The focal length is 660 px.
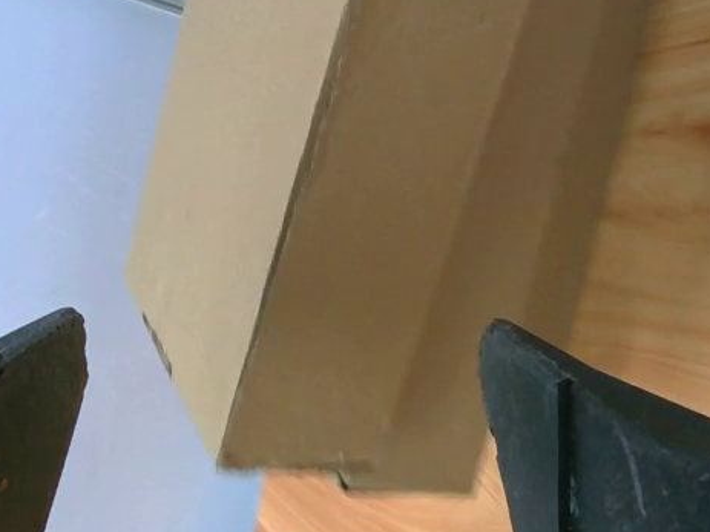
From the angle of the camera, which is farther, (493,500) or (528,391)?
(493,500)

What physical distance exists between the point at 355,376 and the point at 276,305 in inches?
1.77

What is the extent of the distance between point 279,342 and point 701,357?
17.2cm

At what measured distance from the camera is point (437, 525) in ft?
1.259

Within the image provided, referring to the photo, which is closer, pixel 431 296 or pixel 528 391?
pixel 528 391

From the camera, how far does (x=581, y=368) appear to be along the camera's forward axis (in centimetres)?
10.9

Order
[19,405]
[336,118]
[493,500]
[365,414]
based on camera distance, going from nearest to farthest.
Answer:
1. [19,405]
2. [336,118]
3. [365,414]
4. [493,500]

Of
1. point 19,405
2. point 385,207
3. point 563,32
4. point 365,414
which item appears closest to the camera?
point 19,405

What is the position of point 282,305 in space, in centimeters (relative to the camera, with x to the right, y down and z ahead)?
(-2.3, 1.3, 21.1)

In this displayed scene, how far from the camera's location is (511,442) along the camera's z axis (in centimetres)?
12.6

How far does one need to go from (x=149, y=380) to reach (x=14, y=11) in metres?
0.339

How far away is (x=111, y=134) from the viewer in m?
0.563

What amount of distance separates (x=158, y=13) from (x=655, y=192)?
0.459 m

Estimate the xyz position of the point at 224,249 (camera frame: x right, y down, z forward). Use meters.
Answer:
(-0.048, -0.006, 0.239)

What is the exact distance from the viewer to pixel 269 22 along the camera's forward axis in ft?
0.772

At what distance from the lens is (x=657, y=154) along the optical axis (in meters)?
0.301

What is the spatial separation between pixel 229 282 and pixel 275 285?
30 millimetres

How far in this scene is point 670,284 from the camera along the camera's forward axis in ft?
0.941

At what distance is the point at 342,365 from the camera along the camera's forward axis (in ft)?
0.761

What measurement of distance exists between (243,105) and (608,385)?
0.181 m

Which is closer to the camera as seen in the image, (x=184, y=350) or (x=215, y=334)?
(x=215, y=334)

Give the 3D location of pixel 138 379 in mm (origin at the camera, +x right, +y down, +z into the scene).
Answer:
(-197, 103, 589)

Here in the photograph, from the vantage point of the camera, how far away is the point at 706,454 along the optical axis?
0.238ft
